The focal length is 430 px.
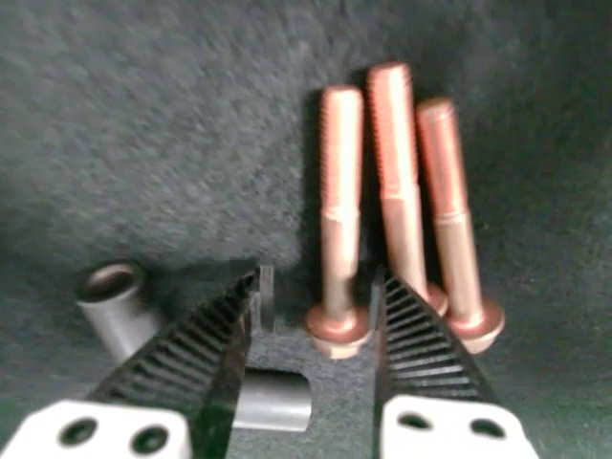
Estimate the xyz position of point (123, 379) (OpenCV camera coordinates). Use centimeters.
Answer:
(-3.4, 3.1, 8.6)

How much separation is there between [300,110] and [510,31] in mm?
48

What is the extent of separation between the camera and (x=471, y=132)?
0.107 metres

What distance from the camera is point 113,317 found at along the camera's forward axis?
0.394ft

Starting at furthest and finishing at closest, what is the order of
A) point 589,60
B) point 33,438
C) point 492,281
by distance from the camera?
point 492,281 > point 589,60 > point 33,438

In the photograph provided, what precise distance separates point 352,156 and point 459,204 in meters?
0.032

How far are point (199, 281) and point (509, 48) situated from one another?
0.325 ft

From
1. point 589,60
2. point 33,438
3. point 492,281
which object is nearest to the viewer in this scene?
point 33,438

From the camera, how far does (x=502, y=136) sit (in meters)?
0.108

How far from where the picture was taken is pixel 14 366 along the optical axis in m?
0.143

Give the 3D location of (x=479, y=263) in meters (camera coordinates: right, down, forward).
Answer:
(0.055, 0.012, 0.131)

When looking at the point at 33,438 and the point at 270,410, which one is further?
the point at 270,410

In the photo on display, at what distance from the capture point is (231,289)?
0.378 feet

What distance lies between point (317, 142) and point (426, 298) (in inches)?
2.24

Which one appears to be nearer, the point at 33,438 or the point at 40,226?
the point at 33,438

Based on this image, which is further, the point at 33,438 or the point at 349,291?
the point at 349,291

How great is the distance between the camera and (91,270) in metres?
0.121

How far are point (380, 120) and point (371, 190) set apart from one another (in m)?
0.021

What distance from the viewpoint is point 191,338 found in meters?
0.098

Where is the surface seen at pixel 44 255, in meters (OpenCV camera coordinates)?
(-0.069, 0.009, 0.119)

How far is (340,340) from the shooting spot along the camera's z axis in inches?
4.94

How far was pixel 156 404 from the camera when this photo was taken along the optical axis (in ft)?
0.265

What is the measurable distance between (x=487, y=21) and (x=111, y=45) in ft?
0.257
